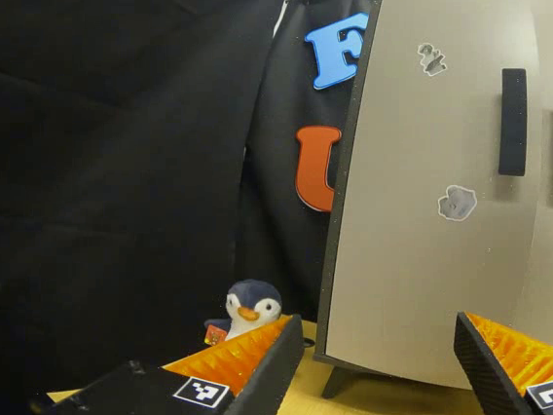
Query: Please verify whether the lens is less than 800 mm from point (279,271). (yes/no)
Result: No.
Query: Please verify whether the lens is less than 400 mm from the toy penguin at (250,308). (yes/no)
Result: No.
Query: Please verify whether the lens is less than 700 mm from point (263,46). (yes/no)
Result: No.
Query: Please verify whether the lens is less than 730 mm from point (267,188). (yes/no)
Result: No.
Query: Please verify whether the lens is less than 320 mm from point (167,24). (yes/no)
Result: No.
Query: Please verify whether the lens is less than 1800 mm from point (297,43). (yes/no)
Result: Yes.
